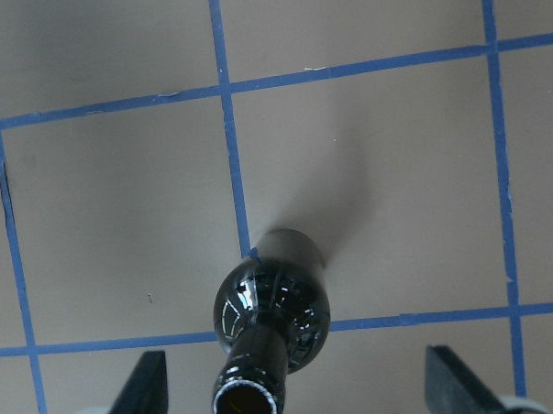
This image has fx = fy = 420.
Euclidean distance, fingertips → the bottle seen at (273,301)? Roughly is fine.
8cm.

